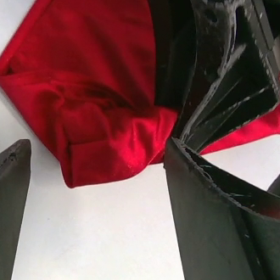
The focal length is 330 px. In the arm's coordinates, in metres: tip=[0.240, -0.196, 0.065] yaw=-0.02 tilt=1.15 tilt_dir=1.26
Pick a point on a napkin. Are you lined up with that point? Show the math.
Napkin: at (81, 70)
Spot straight below the gripper: (58, 147)
Gap right in the image ≈ 0.023 m
Gap up in the image ≈ 0.050 m
Image right, in the arm's axes = (cos(yaw), sin(yaw)) = (cos(-0.02), sin(-0.02)) = (1.000, -0.020)
Image up, in the arm's axes = (-sin(yaw), cos(yaw)) = (0.020, 1.000)
Move = gap right × image right + gap up × image up = 0.023 × (1.000, -0.020) + 0.050 × (0.020, 1.000) = (0.024, 0.050) m
Goal = tip + move = (0.240, -0.196) + (0.024, 0.050) = (0.264, -0.146) m
Distance to move = √(0.024² + 0.050²) = 0.055 m
Lined up (within 0.02 m)? 0.055 ≥ 0.02, so no
